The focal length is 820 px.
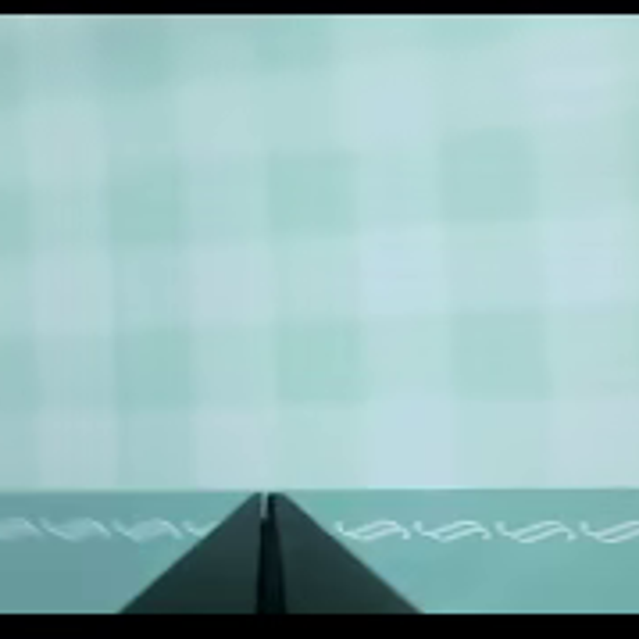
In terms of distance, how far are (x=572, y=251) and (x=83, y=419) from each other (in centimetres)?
25.0

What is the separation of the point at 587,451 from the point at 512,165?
13.5cm

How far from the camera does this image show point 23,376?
41.4 centimetres

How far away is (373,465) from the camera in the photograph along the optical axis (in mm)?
389

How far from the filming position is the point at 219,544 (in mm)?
157

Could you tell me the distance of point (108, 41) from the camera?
429 millimetres

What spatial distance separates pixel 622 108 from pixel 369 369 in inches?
6.41

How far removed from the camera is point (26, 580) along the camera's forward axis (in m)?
0.40

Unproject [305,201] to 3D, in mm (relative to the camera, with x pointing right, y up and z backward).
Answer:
(-7, 58, -404)

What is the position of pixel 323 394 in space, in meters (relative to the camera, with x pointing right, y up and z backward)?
(0.002, -0.036, -0.394)

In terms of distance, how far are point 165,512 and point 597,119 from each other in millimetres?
275

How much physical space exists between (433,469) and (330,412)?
0.06 m

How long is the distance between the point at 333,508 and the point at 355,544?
0.02 meters

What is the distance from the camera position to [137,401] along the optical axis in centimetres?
40.6

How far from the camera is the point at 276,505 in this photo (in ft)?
0.61

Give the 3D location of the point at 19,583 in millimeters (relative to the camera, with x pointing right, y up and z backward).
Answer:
(-153, -135, -404)

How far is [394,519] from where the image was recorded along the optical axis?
0.39 meters

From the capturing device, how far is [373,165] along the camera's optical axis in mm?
401
